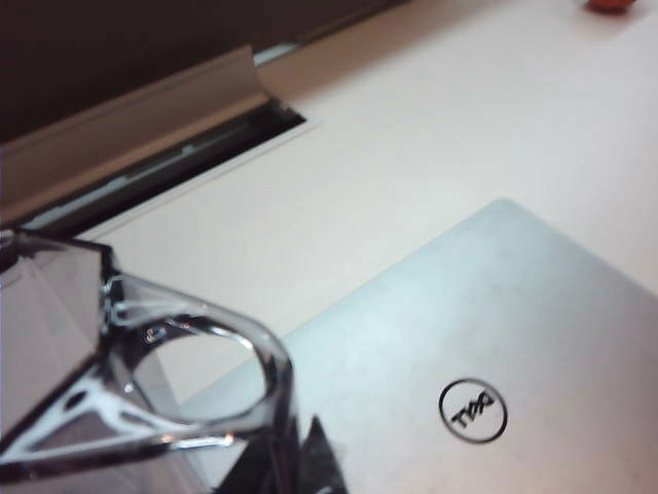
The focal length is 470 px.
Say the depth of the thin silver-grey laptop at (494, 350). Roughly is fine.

309 millimetres from the camera.

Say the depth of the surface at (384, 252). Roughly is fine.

393 millimetres from the camera.

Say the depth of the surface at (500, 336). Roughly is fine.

315 millimetres from the camera.

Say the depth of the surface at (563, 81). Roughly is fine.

543 millimetres from the camera.

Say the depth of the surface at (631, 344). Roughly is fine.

307 millimetres from the camera.

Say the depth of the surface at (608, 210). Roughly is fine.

410 millimetres from the camera.

